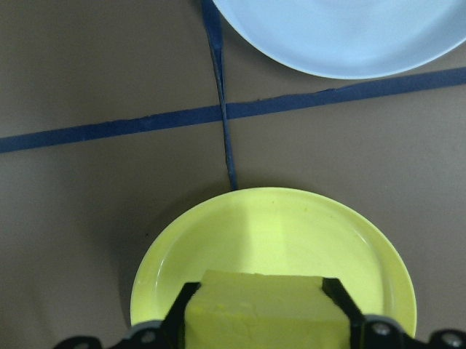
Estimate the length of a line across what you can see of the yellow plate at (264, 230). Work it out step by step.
Physical size: about 17.8 cm
Edges: (146, 254), (402, 263)
Size in the image = sqrt((402 - 146)^2 + (263 - 254)^2) = 256 px
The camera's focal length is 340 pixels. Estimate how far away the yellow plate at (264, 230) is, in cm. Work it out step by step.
Depth = focal length * physical size / size in the image = 340 * 17.8 / 256 = 23.6 cm
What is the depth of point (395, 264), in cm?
23.2
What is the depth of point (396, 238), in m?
0.24
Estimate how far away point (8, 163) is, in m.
0.24
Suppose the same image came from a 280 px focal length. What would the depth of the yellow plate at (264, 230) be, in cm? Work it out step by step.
Depth = focal length * physical size / size in the image = 280 * 17.8 / 256 = 19.5 cm
